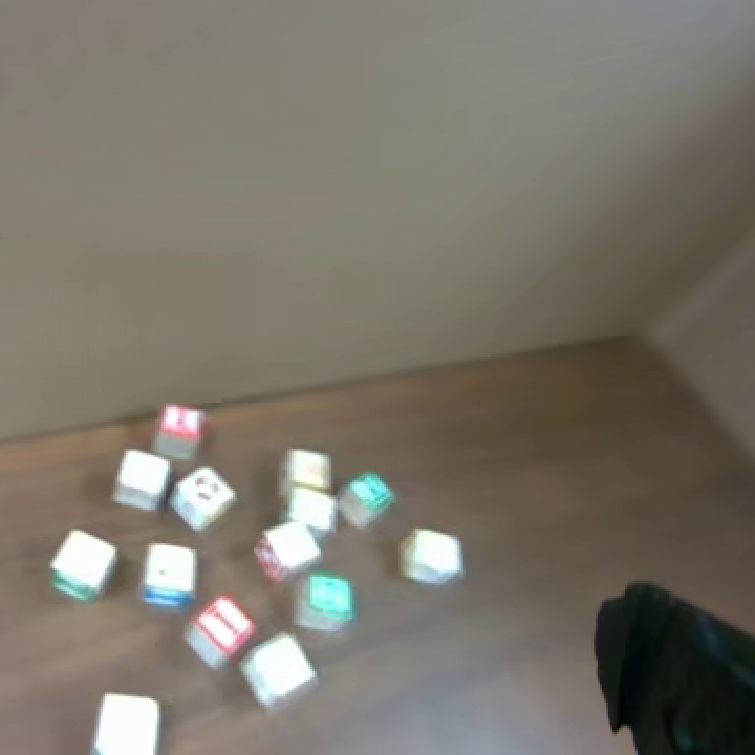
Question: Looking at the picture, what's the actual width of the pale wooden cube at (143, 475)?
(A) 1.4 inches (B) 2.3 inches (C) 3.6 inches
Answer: (A) 1.4 inches

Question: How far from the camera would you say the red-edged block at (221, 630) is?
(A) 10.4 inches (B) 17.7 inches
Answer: (B) 17.7 inches

